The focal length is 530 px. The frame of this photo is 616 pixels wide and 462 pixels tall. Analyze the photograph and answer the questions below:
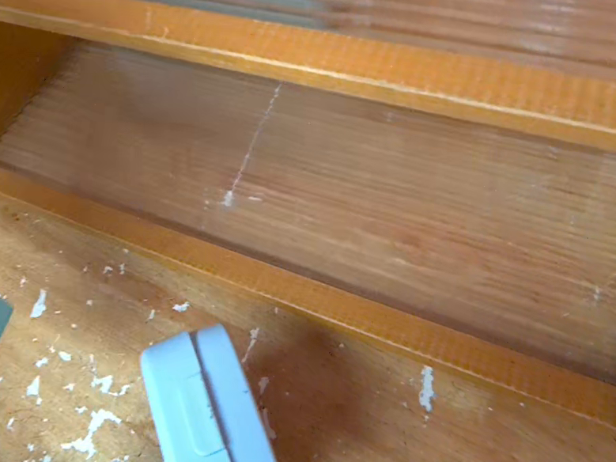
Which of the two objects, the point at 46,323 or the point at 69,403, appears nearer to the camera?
the point at 69,403

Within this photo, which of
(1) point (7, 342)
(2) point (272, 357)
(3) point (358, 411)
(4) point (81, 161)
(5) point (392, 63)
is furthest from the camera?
(4) point (81, 161)

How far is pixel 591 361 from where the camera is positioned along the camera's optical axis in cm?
28.2

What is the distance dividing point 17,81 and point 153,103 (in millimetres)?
122

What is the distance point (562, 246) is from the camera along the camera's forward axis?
0.31 m

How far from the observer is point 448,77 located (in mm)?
180

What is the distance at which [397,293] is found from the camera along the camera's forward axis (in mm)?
318

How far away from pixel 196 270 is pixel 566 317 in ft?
0.70

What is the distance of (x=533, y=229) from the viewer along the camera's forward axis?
1.057 feet

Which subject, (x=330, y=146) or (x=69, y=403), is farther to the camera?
(x=330, y=146)

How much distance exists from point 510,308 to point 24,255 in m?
0.33

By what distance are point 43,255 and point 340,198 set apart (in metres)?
0.22

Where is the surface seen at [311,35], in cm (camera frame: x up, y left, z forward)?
(7.0, -0.1, 20.1)

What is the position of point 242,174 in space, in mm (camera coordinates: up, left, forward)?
(39, 47, 381)

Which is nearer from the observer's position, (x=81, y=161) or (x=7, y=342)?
(x=7, y=342)

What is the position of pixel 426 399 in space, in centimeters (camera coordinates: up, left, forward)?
(-8.3, -6.3, 28.9)

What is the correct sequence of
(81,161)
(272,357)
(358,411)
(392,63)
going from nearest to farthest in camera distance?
(392,63) < (358,411) < (272,357) < (81,161)

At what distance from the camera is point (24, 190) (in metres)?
0.38

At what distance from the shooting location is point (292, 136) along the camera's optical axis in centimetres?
38.9

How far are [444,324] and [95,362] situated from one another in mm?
213

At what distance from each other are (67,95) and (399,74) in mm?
368

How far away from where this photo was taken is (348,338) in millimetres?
312

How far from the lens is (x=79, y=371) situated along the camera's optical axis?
33.2cm
